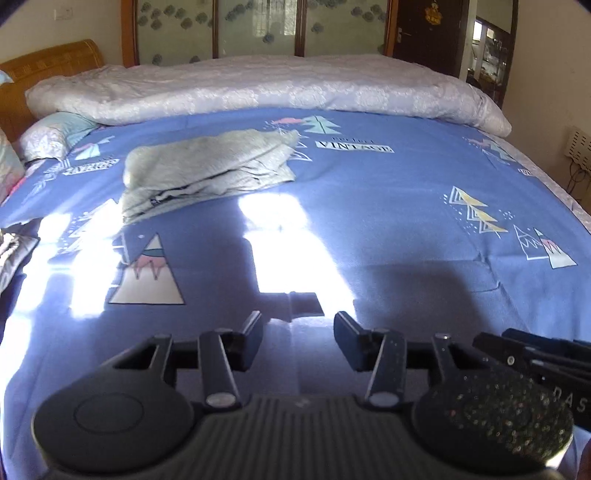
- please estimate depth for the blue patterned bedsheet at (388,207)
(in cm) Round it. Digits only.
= 39
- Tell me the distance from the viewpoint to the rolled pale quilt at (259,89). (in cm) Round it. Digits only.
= 71
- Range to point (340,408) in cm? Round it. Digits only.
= 6
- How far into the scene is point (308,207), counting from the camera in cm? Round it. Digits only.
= 38
